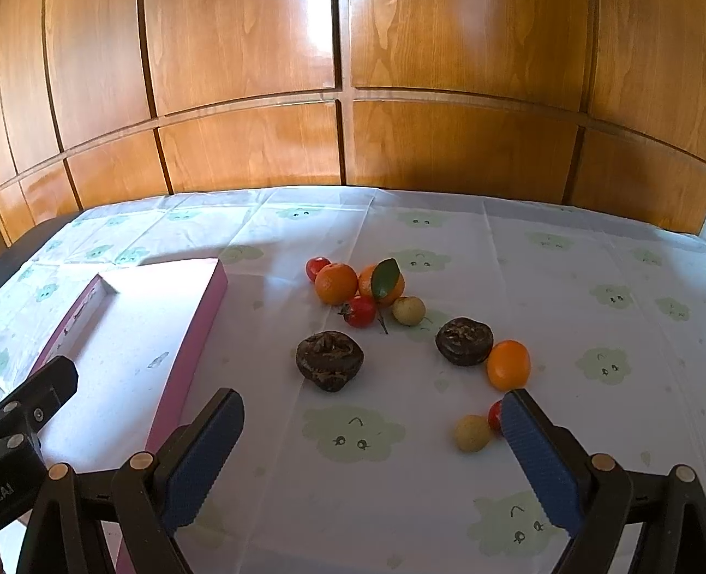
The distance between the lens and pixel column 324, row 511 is 166 mm.
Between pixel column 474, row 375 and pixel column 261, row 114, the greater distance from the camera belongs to pixel column 261, row 114.
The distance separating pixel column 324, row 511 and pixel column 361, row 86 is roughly 515 mm.
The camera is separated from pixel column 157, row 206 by 543 mm.
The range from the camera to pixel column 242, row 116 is 496 mm.
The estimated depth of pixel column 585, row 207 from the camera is 474 mm.
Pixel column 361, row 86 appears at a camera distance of 442 mm.
